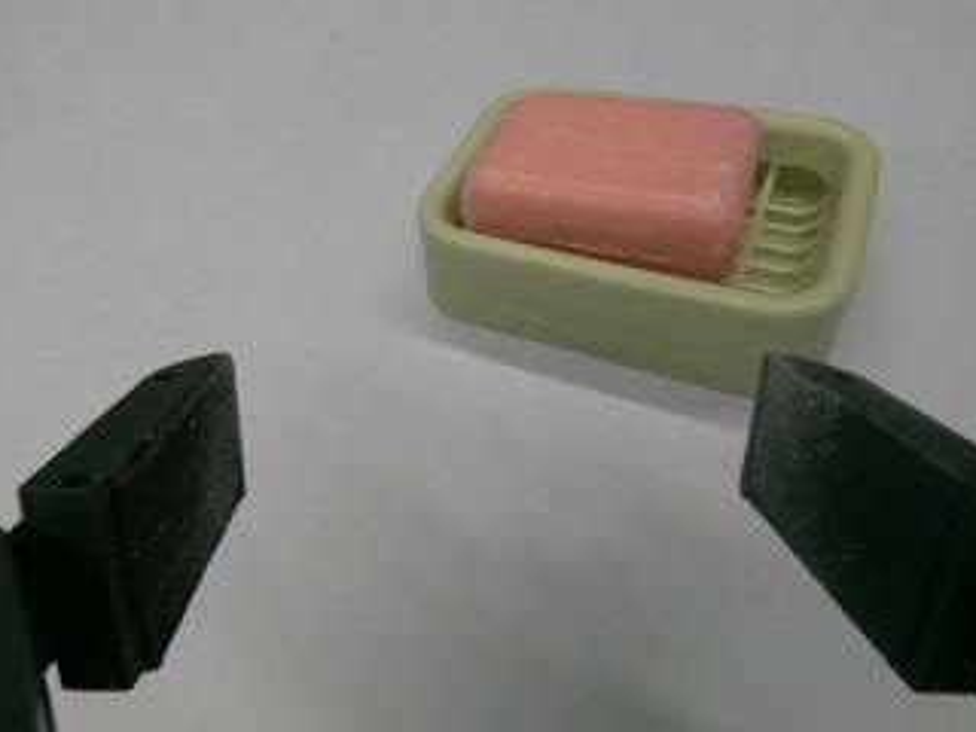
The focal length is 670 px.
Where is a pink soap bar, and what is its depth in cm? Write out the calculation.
Pixel: (608, 178)
Endpoints: (484, 149), (748, 199)
Apparent span = √((748 - 484)² + (199 - 149)²) = 269 px
Physical span ≈ 7.3 cm
Depth = focal length · physical span / apparent span = 670 · 7.3 / 269 = 18.2 cm
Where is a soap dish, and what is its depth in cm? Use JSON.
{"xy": [687, 327], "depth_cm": 17.2}
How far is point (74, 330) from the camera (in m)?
0.244
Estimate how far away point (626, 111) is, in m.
0.192
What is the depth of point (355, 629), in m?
0.161
